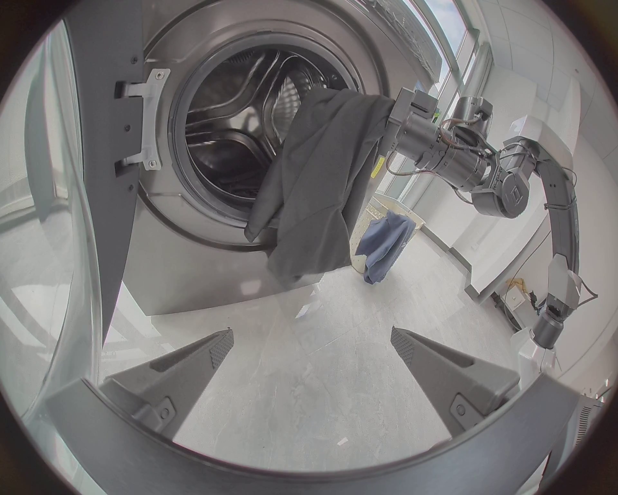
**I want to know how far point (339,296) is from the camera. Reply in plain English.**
Point (339,296) sits 61.1 centimetres from the camera.

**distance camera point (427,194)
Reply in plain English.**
The range from the camera to point (427,194) is 179.0 centimetres.

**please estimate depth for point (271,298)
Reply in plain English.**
The picture puts point (271,298) at a depth of 49.8 centimetres.

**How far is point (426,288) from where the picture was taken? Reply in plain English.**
The z-distance from the camera to point (426,288) is 90.9 centimetres.

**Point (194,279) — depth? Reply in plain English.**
Point (194,279) lies at roughly 31.8 centimetres from the camera.

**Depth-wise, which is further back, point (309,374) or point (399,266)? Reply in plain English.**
Of point (309,374) and point (399,266), the one with the larger depth is point (399,266).

